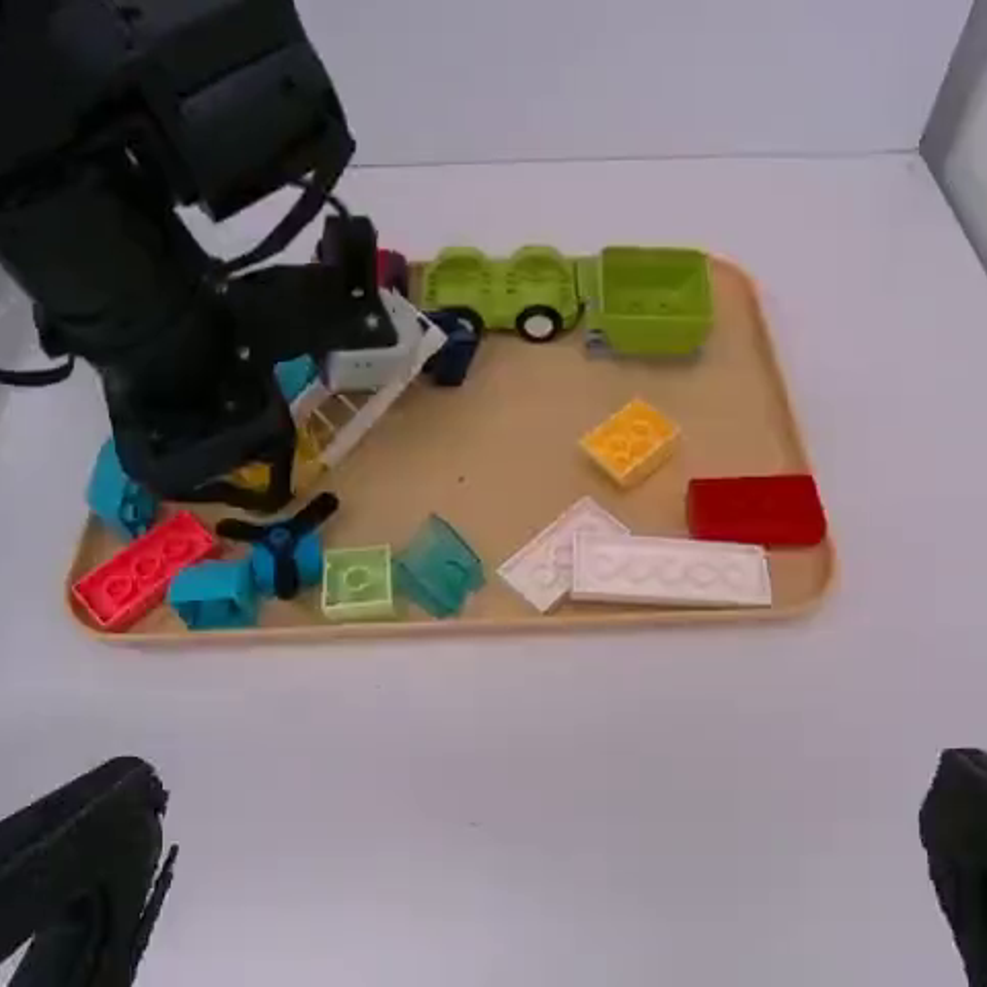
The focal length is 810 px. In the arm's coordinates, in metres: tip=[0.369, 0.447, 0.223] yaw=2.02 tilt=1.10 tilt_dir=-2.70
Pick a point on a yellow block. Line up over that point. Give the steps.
Yellow block: pixel (630, 443)
Where the gripper would land: below the picture
Offset right in the picture ≈ 0.047 m
Offset up in the picture ≈ 0.258 m
Picture right, in the arm's axes = (cos(yaw), sin(yaw)) = (cos(2.02), sin(2.02)) = (-0.434, 0.901)
Picture up, in the arm's axes = (-sin(yaw), cos(yaw)) = (-0.901, -0.434)
Move = offset right × picture right + offset up × picture up = 0.047 × (-0.434, 0.901) + 0.258 × (-0.901, -0.434) = (-0.253, -0.070) m
Goal = tip + move = (0.369, 0.447) + (-0.253, -0.070) = (0.116, 0.377) m
Distance to move = √((-0.253)² + (-0.070)²) = 0.263 m
Lined up before the move (within 0.02 m)? 0.263 ≥ 0.02, so no
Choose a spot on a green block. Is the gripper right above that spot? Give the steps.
Green block: pixel (356, 580)
Where the gripper would land: below the picture
Offset right in the picture ≈ -0.088 m
Offset up in the picture ≈ 0.174 m
Picture right, in the arm's axes = (cos(yaw), sin(yaw)) = (cos(2.02), sin(2.02)) = (-0.434, 0.901)
Picture up, in the arm's axes = (-sin(yaw), cos(yaw)) = (-0.901, -0.434)
Move = offset right × picture right + offset up × picture up = -0.088 × (-0.434, 0.901) + 0.174 × (-0.901, -0.434) = (-0.119, -0.155) m
Goal = tip + move = (0.369, 0.447) + (-0.119, -0.155) = (0.250, 0.292) m
Distance to move = √((-0.119)² + (-0.155)²) = 0.195 m
Lined up (within 0.02 m)? 0.195 ≥ 0.02, so no
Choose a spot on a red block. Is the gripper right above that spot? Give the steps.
Red block: pixel (132, 580)
Where the gripper would land: below the picture
Offset right in the picture ≈ -0.201 m
Offset up in the picture ≈ 0.178 m
Picture right, in the arm's axes = (cos(yaw), sin(yaw)) = (cos(2.02), sin(2.02)) = (-0.434, 0.901)
Picture up, in the arm's axes = (-sin(yaw), cos(yaw)) = (-0.901, -0.434)
Move = offset right × picture right + offset up × picture up = -0.201 × (-0.434, 0.901) + 0.178 × (-0.901, -0.434) = (-0.073, -0.258) m
Goal = tip + move = (0.369, 0.447) + (-0.073, -0.258) = (0.296, 0.189) m
Distance to move = √((-0.073)² + (-0.258)²) = 0.268 m
Lined up (within 0.02 m)? 0.268 ≥ 0.02, so no
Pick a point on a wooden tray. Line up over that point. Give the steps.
Wooden tray: pixel (484, 453)
Where the gripper would land: below the picture
Offset right in the picture ≈ -0.032 m
Offset up in the picture ≈ 0.267 m
Picture right, in the arm's axes = (cos(yaw), sin(yaw)) = (cos(2.02), sin(2.02)) = (-0.434, 0.901)
Picture up, in the arm's axes = (-sin(yaw), cos(yaw)) = (-0.901, -0.434)
Move = offset right × picture right + offset up × picture up = -0.032 × (-0.434, 0.901) + 0.267 × (-0.901, -0.434) = (-0.227, -0.145) m
Goal = tip + move = (0.369, 0.447) + (-0.227, -0.145) = (0.142, 0.302) m
Distance to move = √((-0.227)² + (-0.145)²) = 0.269 m
Lined up before the move (within 0.02 m)? 0.269 ≥ 0.02, so no
